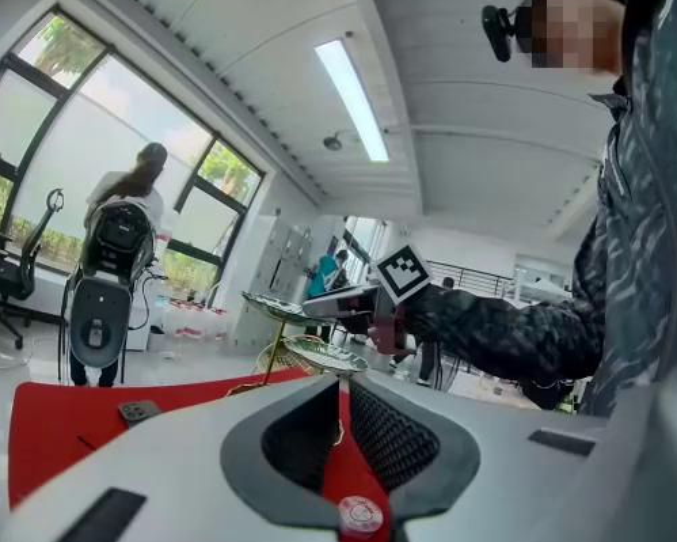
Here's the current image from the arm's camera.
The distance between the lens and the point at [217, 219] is 2.624 metres.
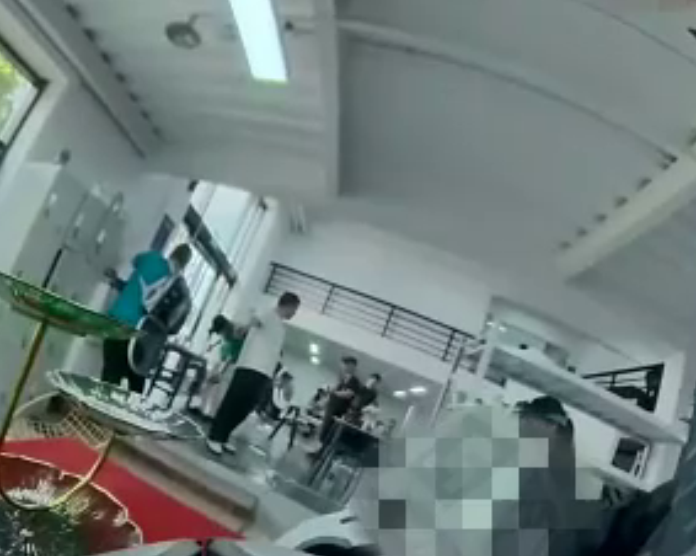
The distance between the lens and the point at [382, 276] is 5.270 metres.
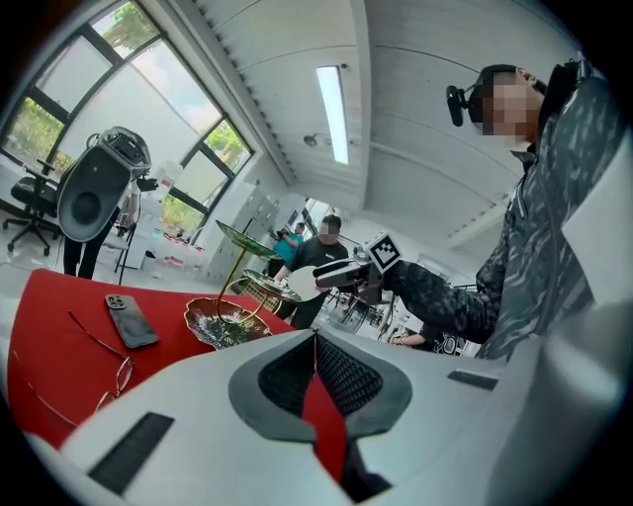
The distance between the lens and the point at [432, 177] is 1.639 metres.
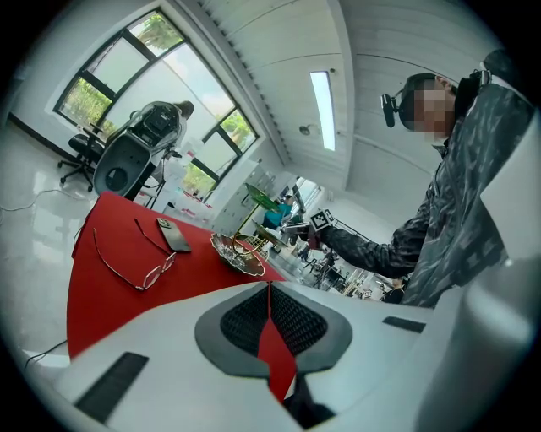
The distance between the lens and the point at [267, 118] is 2.467 metres.
